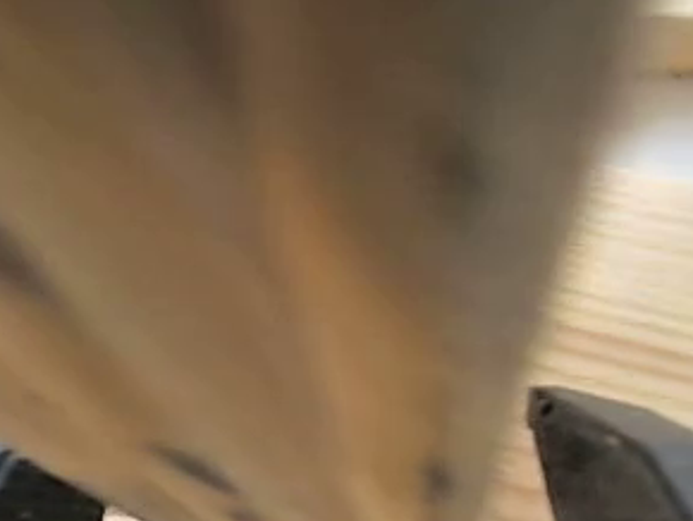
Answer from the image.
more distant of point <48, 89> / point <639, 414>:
Point <639, 414>
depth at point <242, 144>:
4 centimetres
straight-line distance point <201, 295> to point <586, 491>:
5 centimetres
